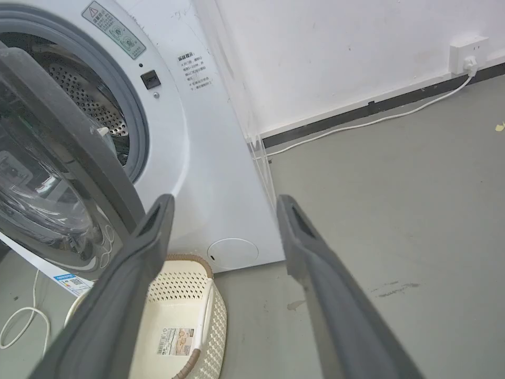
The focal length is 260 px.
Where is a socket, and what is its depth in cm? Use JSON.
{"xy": [468, 48], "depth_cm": 73.7}
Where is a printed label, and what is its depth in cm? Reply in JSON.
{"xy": [175, 342], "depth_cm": 55.7}
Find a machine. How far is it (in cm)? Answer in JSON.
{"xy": [122, 51], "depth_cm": 34.3}
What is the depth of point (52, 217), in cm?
48.3
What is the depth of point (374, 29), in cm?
74.8
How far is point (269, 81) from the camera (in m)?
0.864
